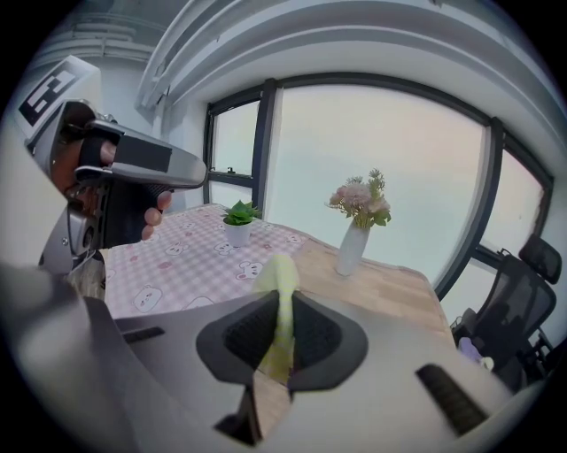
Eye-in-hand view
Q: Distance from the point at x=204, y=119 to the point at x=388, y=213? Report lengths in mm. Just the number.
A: 2055
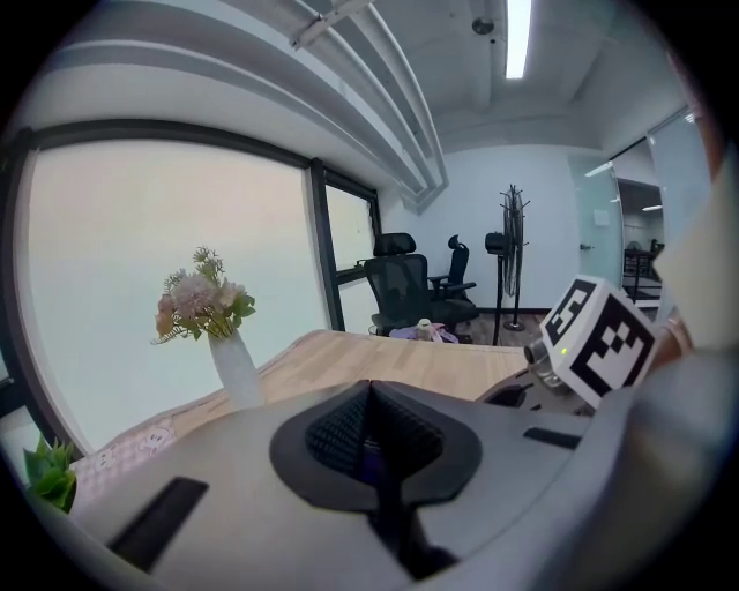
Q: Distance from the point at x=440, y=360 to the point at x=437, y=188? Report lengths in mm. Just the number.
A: 2829
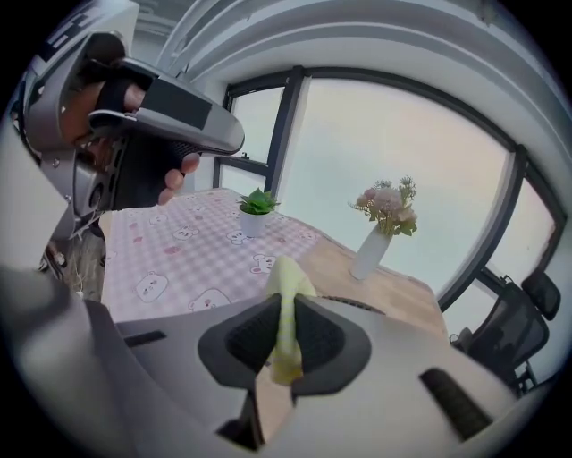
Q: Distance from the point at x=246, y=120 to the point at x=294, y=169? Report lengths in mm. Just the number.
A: 828
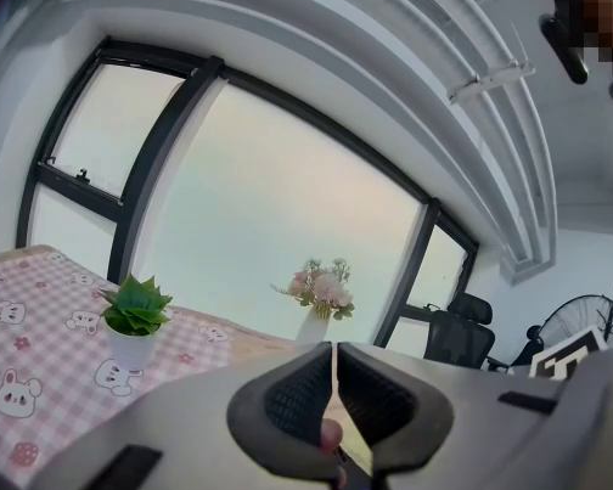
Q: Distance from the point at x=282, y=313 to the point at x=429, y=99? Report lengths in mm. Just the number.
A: 1470
